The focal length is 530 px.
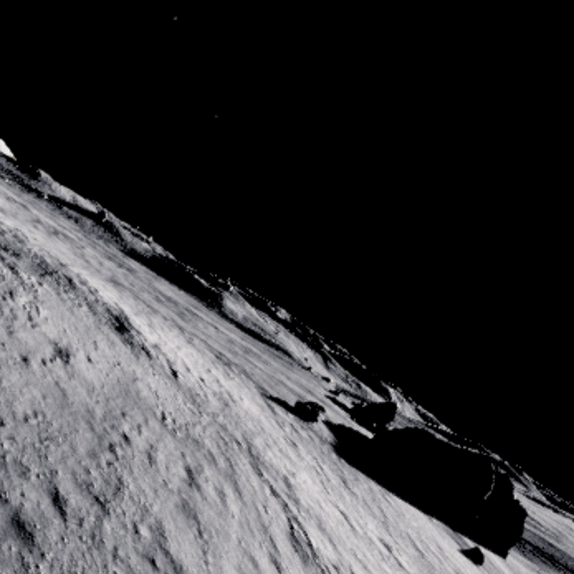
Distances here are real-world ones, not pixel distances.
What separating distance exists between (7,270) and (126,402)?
7.11m

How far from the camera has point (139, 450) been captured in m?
13.2

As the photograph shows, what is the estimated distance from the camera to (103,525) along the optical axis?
9.52 metres

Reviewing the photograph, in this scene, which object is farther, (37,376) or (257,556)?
(257,556)

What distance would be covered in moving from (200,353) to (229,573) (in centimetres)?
2463

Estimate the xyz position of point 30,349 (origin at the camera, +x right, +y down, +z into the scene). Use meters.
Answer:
(-6.76, 1.64, 13.22)

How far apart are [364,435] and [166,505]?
5314 centimetres

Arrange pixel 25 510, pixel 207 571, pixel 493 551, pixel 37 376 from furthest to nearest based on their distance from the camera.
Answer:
pixel 493 551 → pixel 37 376 → pixel 207 571 → pixel 25 510

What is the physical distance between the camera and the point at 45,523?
8398 mm

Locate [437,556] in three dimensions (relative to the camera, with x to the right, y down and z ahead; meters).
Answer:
(8.14, 15.20, 34.00)

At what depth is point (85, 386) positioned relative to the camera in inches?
549

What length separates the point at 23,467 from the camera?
911 centimetres

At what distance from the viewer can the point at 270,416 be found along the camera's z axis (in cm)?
3210

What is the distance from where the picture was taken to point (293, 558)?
51.1 ft

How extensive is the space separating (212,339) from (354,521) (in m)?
32.0

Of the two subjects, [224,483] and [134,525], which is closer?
[134,525]

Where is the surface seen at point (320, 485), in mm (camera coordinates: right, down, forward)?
(1200, 8849, 25664)

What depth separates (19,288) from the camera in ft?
55.5

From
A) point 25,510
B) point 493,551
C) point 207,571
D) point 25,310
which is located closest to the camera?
point 25,510

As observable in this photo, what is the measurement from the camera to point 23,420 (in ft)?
33.7

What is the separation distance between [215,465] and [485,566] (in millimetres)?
39647

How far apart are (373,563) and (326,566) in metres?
5.13
